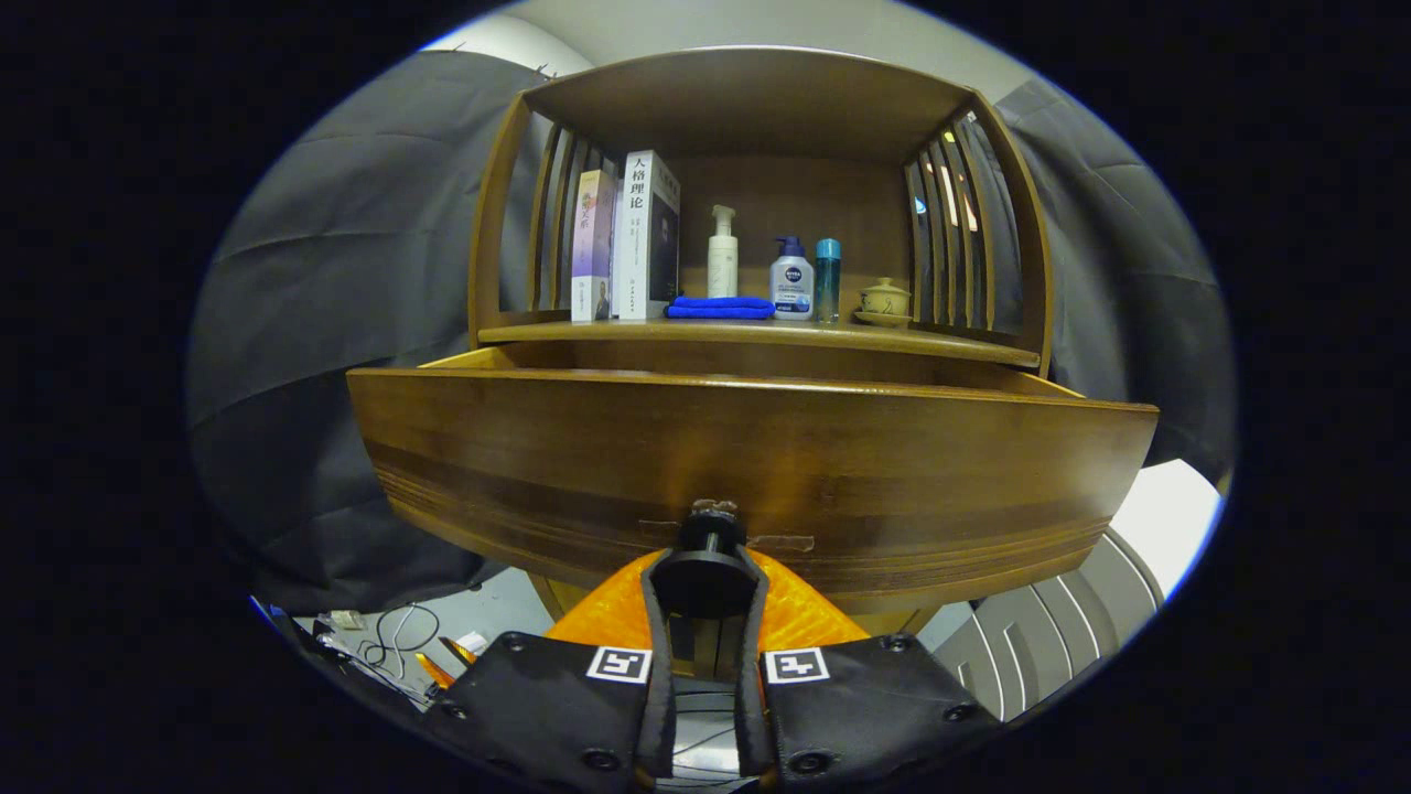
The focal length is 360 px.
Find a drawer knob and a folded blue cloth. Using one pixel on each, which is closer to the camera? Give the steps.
Drawer knob: at (711, 533), depth ≈ 13.2 cm
Folded blue cloth: at (721, 303), depth ≈ 44.1 cm
Depths: 13.2 < 44.1
Answer: drawer knob
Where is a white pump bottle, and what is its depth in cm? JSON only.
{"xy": [722, 254], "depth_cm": 47.3}
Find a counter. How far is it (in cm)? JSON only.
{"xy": [937, 344], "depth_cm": 24.4}
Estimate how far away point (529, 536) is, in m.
0.161
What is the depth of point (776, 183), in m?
0.510
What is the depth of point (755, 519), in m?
0.142
